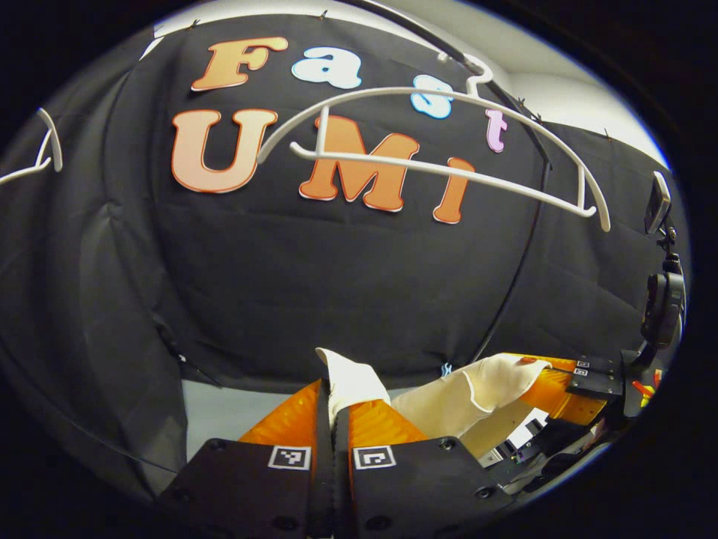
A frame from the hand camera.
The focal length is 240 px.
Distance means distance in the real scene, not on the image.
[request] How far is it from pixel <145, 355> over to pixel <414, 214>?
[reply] About 113.2 centimetres.
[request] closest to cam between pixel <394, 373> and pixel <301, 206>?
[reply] Pixel <301, 206>, by the look of it.
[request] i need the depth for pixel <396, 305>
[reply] Pixel <396, 305> sits about 92.3 centimetres away.
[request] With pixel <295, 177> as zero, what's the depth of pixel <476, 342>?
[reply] I'd say 50.5 centimetres.
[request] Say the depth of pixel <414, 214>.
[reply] It's roughly 77.0 centimetres from the lens.
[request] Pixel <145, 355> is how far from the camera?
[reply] Looks like 55.0 centimetres.
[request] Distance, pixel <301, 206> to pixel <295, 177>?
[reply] 10.4 centimetres or so.
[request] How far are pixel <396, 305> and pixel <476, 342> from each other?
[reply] It's about 60.0 centimetres.
